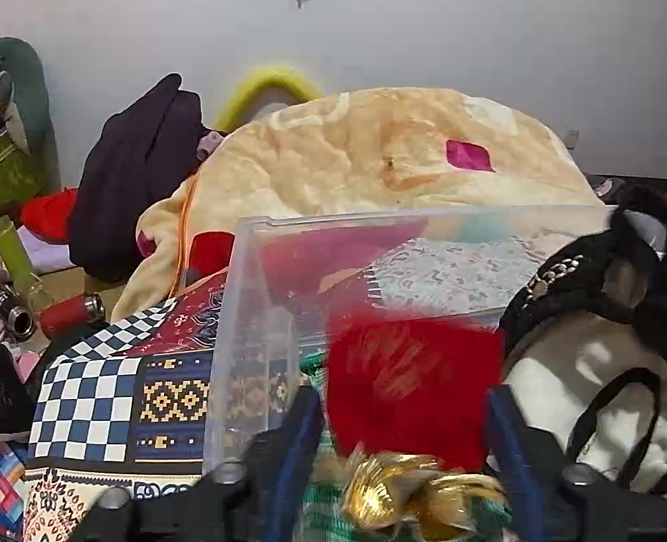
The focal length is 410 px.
### what's the gap in depth from the yellow blanket seen at (378, 155) to the spot at pixel (180, 30)
No need to be exact.
The spot at pixel (180, 30) is 51 cm farther back.

### How far is it from the bag seen at (597, 382) over to the spot at pixel (181, 513)? No need to be exact.
About 15 cm apart.

### How much is the distance from the yellow blanket seen at (378, 155) to the spot at pixel (459, 395)? No need to be exact.
About 58 cm.

### What's the z-distance of the bag seen at (597, 382) from the camera? No need to be exact.
14 cm, roughly.

